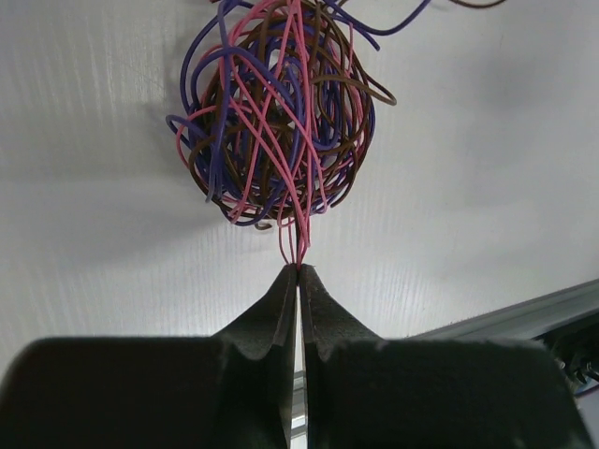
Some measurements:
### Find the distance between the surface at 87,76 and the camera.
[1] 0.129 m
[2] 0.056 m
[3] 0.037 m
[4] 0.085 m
[1] 0.129 m

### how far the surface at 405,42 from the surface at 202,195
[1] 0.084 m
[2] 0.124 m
[2] 0.124 m

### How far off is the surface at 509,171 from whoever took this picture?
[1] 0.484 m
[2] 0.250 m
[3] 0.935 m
[2] 0.250 m

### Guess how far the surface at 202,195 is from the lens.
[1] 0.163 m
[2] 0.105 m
[1] 0.163 m

